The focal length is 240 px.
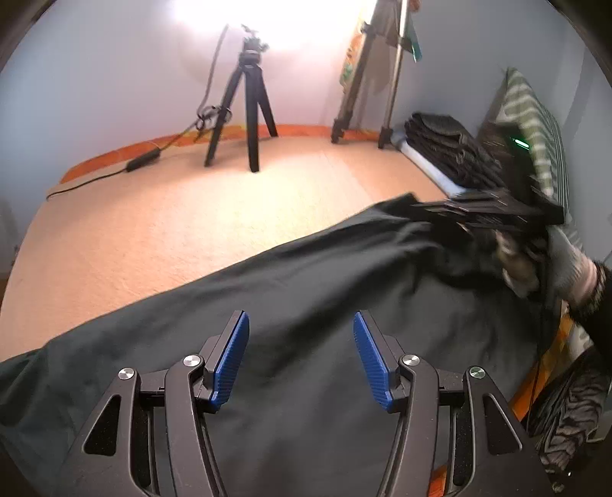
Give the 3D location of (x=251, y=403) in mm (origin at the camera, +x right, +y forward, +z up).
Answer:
(-34, 133, -100)

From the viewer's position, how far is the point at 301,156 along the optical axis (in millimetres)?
355

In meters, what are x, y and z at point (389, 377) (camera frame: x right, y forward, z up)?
(0.028, 0.065, -0.039)

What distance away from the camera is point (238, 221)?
9.73 inches

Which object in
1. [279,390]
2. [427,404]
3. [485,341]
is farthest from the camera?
[485,341]

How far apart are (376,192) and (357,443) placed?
0.999ft

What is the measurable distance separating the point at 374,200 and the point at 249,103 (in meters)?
0.21

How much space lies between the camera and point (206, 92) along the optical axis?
33.5cm

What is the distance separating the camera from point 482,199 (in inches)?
7.13

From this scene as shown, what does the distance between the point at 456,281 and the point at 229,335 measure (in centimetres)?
23.0

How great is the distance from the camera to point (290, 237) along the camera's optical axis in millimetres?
241

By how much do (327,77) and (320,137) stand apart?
0.435ft

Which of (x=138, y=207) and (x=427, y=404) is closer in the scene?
(x=427, y=404)

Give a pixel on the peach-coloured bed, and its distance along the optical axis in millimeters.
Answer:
[191, 214], 245 millimeters

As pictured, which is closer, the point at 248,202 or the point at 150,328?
the point at 150,328

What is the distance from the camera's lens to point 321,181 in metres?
0.32

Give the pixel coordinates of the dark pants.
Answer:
(306, 291)

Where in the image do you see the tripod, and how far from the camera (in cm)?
[249, 103], 26.3 cm

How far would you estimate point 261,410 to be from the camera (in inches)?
5.16

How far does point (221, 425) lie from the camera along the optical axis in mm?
119
